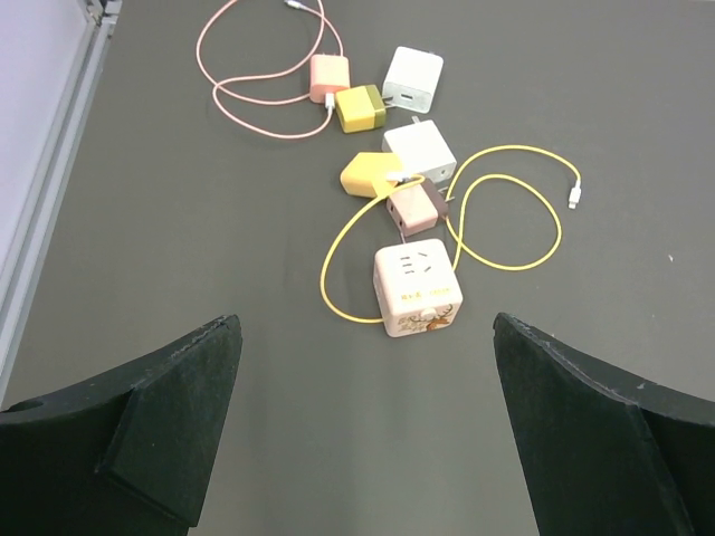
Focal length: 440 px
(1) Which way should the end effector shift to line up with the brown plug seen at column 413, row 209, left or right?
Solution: right
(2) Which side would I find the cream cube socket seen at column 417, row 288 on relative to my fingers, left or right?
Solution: right
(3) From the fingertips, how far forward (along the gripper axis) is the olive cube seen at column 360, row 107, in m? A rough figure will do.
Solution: 0.33 meters
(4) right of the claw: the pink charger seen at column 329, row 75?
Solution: nope
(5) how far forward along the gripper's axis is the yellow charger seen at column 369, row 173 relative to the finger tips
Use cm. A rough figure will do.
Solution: 24 centimeters
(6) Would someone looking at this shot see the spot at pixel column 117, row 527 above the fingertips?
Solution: nope
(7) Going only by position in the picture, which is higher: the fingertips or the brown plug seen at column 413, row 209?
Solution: the brown plug seen at column 413, row 209
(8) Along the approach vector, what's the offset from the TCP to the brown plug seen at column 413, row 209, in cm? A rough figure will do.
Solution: 21 centimeters
